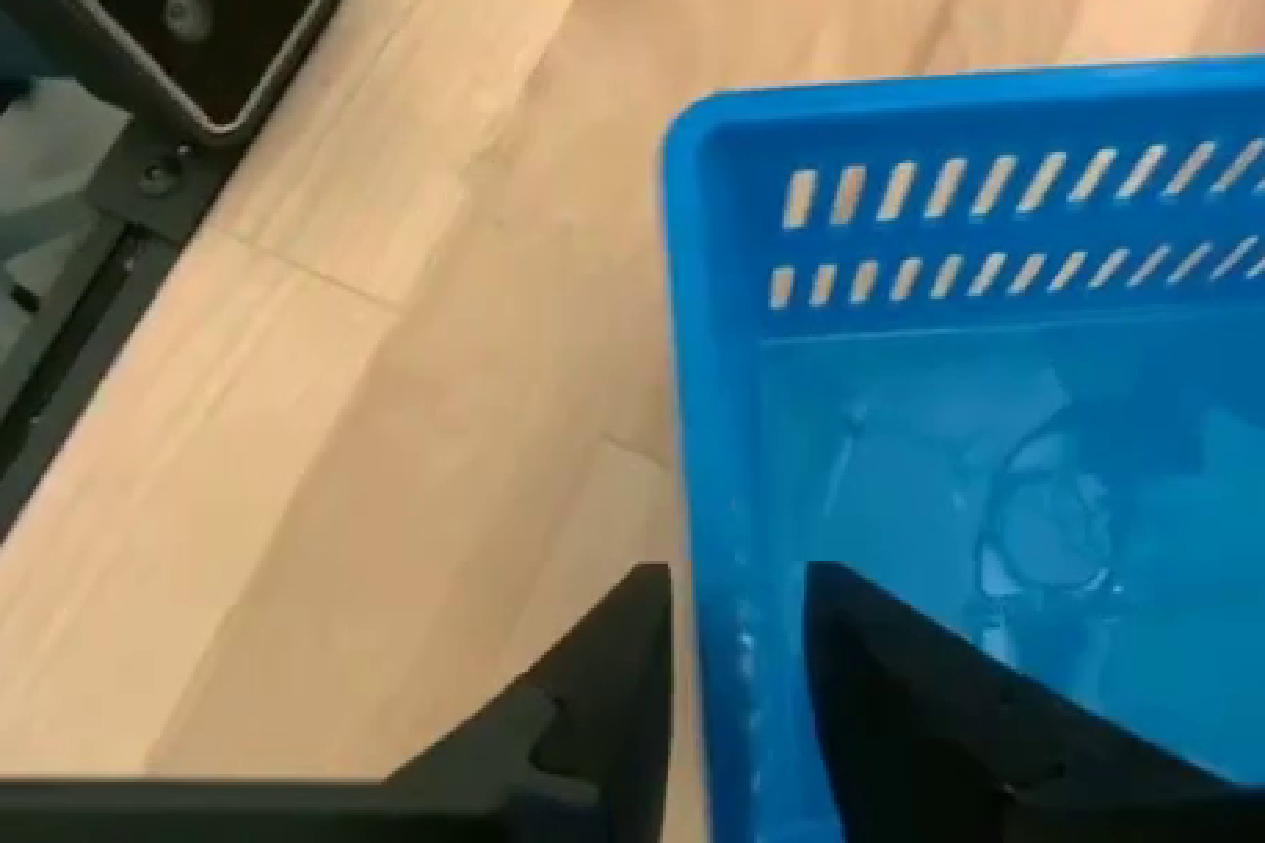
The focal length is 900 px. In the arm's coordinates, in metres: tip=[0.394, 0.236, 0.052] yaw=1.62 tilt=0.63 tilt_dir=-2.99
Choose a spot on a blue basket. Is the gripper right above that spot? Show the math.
Blue basket: at (1103, 310)
Where the gripper would land: (741, 596)
Gap right in the image ≈ 0.066 m
Gap up in the image ≈ 0.054 m
Image right, in the arm's axes = (cos(yaw), sin(yaw)) = (cos(1.62), sin(1.62)) = (-0.049, 0.999)
Image up, in the arm's axes = (-sin(yaw), cos(yaw)) = (-0.999, -0.049)
Move = gap right * image right + gap up * image up = 0.066 * (-0.049, 0.999) + 0.054 * (-0.999, -0.049) = (-0.057, 0.063) m
New position = tip + move = (0.394, 0.236) + (-0.057, 0.063) = (0.337, 0.299) m
Length of the move = sqrt((-0.057)^2 + 0.063^2) = 0.085 m
Lined up (within 0.02 m)? 0.085 >= 0.02, so no
